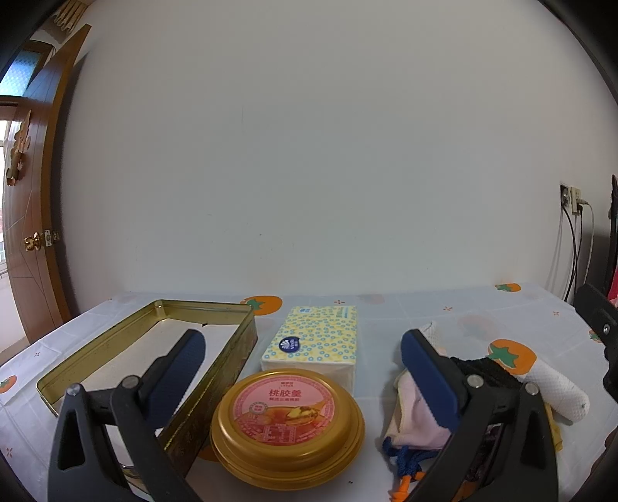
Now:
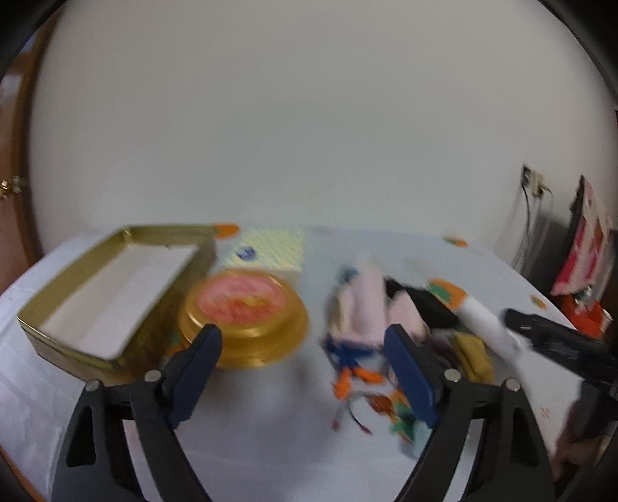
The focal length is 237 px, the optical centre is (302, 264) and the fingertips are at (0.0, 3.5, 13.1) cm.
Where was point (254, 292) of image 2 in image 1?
[299, 398]
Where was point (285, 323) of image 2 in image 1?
[337, 441]
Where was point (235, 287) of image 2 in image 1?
[276, 392]
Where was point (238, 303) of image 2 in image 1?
[280, 415]
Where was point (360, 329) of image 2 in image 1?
[424, 426]
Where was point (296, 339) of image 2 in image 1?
[351, 455]
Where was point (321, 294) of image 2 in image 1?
[377, 382]
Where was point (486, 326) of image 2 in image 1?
[557, 391]
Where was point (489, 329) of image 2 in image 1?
[559, 394]
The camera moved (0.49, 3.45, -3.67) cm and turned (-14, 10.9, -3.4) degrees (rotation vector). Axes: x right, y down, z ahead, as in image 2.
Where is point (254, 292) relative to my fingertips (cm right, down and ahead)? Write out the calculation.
Match in image 1: (299, 398)
Lens distortion: too large to triangulate
Depth by eye: about 21.2 cm
Right of the camera = (x - centre x) * depth / focal length = (254 - 302) * 21.2 / 237 = -4.3 cm
Down from the camera = (y - centre y) * depth / focal length = (292 - 264) * 21.2 / 237 = 2.5 cm
Offset = (right, down, depth) - fingertips = (-4.3, 2.5, 21.2) - (0.0, 3.5, 13.1) = (-4.3, -1.0, 8.1) cm
Would closing now pinch that exact spot? no
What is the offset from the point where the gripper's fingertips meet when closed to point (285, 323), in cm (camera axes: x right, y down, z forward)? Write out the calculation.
Match in image 1: (337, 441)
Lens distortion: too large to triangulate
Depth by eye: about 18.4 cm
Right of the camera = (x - centre x) * depth / focal length = (285 - 302) * 18.4 / 237 = -1.3 cm
Down from the camera = (y - centre y) * depth / focal length = (323 - 264) * 18.4 / 237 = 4.6 cm
Offset = (right, down, depth) - fingertips = (-1.3, 4.6, 18.4) - (0.0, 3.5, 13.1) = (-1.3, 1.1, 5.3) cm
Would closing now pinch that exact spot? no
